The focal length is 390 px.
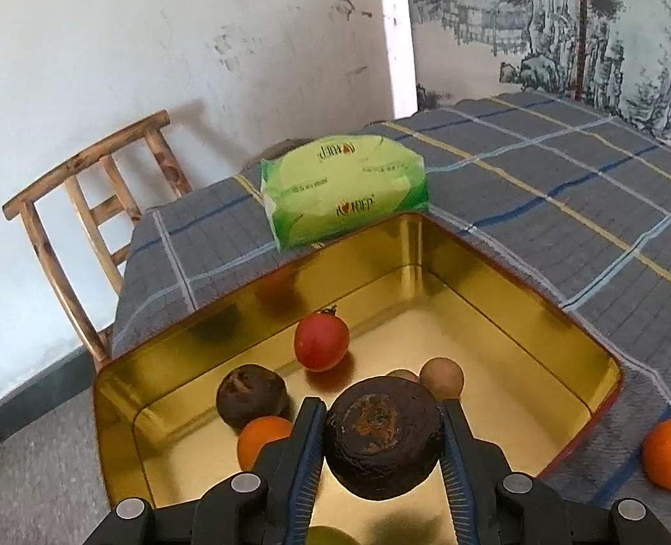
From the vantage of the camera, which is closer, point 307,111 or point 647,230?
point 647,230

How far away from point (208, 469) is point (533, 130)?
0.537 metres

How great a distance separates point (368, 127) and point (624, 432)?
484 mm

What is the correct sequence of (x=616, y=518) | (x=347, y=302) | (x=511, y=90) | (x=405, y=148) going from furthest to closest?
1. (x=511, y=90)
2. (x=405, y=148)
3. (x=347, y=302)
4. (x=616, y=518)

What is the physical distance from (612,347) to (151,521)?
0.258 meters

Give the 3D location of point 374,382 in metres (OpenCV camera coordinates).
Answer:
(0.011, 0.033, 0.114)

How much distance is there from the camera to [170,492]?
0.608 feet

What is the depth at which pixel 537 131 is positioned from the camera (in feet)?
1.525

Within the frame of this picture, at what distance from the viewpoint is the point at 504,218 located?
1.047 ft

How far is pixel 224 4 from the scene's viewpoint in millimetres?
744

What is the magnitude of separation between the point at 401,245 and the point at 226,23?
83.3cm

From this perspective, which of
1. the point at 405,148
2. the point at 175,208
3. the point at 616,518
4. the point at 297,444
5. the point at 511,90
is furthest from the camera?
the point at 511,90

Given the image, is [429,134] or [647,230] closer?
[647,230]

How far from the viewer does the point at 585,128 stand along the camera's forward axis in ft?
1.544

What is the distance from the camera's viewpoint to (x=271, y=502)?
72mm

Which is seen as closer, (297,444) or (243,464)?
(297,444)

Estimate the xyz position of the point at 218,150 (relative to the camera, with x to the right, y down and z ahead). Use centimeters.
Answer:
(-30.5, -31.6, 94.9)

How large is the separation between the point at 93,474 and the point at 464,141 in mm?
1193

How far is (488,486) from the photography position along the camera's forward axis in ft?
0.239

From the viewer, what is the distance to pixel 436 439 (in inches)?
3.88

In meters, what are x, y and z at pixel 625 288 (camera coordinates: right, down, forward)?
(0.217, 0.007, 0.236)

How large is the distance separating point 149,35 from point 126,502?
95.8 cm

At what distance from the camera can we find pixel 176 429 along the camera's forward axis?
217 mm
